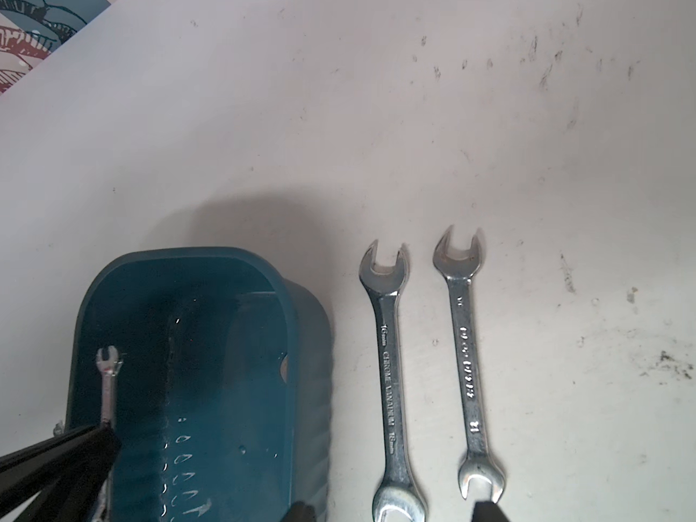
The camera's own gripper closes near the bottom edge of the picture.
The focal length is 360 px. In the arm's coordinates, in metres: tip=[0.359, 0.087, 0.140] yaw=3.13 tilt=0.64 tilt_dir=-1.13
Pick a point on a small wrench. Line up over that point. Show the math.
Small wrench: at (397, 496)
Going straight down, the gripper lands at: (456, 428)
Offset right in the picture ≈ -0.036 m
Offset up in the picture ≈ -0.040 m
Picture right, in the arm's axes = (cos(yaw), sin(yaw)) = (cos(3.13), sin(3.13)) = (-1.000, 0.012)
Picture up, in the arm's axes = (-sin(yaw), cos(yaw)) = (-0.012, -1.000)
Move = offset right × picture right + offset up × picture up = -0.036 × (-1.000, 0.012) + (-0.040) × (-0.012, -1.000) = (0.036, 0.040) m
New position = tip + move = (0.359, 0.087) + (0.036, 0.040) = (0.395, 0.127) m
Length of the move = √(0.036² + 0.040²) = 0.054 m
Lined up to begin with (within 0.02 m)? 0.054 ≥ 0.02, so no
